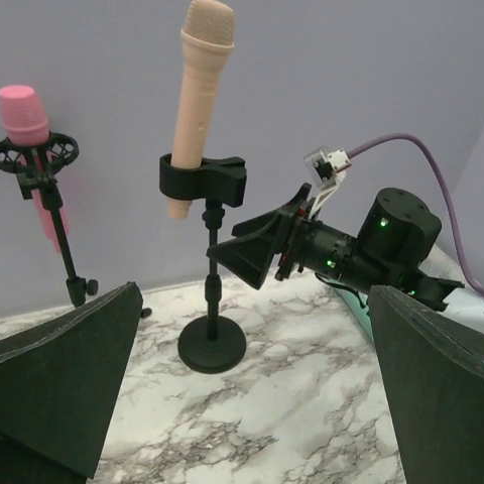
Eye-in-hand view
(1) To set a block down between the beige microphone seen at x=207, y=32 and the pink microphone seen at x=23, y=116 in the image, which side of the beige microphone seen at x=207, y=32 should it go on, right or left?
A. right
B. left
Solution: B. left
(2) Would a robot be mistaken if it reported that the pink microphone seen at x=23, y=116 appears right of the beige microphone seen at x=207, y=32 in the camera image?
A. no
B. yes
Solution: B. yes
